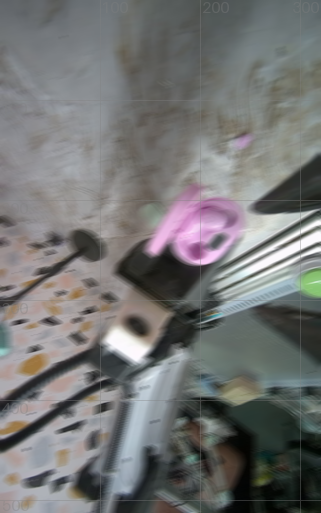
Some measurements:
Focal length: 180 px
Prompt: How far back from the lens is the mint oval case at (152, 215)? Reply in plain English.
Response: Roughly 411 millimeters.

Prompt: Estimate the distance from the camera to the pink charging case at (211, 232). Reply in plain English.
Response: Maybe 138 millimeters.

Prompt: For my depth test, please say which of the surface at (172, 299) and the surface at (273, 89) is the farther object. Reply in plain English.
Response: The surface at (273, 89) is farther.

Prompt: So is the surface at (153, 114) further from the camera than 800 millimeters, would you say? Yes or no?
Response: no

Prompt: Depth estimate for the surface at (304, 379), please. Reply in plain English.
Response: 572 millimeters, roughly.

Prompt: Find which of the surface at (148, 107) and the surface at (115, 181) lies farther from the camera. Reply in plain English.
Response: That's the surface at (115, 181).

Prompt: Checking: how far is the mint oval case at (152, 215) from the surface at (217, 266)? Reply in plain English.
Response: Best guess: 284 millimeters.

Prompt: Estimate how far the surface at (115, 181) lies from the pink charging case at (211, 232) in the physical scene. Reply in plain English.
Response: My estimate is 348 millimeters.

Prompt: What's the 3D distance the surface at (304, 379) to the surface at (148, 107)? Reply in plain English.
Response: roughly 832 millimeters

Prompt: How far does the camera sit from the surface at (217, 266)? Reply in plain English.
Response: 155 millimeters from the camera.

